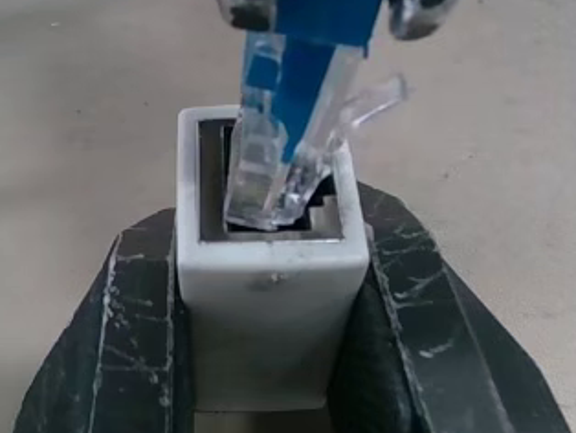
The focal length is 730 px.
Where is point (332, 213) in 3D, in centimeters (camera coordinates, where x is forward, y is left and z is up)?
(7.5, -0.4, 0.0)

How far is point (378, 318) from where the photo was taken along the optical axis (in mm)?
70

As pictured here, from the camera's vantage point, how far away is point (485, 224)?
0.359 ft

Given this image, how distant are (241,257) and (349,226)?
0.012 metres

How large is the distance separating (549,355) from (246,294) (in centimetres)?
4.6

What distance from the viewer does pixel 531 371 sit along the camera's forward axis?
0.067m

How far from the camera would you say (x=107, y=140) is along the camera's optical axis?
116 millimetres

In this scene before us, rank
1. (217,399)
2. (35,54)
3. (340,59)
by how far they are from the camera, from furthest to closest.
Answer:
(35,54) > (217,399) > (340,59)

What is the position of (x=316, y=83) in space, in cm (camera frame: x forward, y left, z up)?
(6.2, -0.2, 1.1)

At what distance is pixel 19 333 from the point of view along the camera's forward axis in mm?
95

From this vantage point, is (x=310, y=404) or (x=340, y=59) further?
(x=310, y=404)

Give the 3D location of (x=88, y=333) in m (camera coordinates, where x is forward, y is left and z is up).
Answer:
(0.066, 0.018, -0.011)

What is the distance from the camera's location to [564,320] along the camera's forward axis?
0.331ft

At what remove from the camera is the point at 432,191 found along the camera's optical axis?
113 mm

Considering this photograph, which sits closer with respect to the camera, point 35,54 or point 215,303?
point 215,303

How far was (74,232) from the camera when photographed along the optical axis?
0.344 feet

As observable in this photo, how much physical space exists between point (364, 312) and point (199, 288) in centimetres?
1.6

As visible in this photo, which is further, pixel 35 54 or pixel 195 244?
pixel 35 54

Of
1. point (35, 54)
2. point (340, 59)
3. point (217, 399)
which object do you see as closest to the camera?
point (340, 59)

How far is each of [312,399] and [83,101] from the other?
0.065 meters

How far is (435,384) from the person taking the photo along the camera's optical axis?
0.064 metres

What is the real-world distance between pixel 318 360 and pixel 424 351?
18mm

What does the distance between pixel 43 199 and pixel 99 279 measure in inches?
1.64
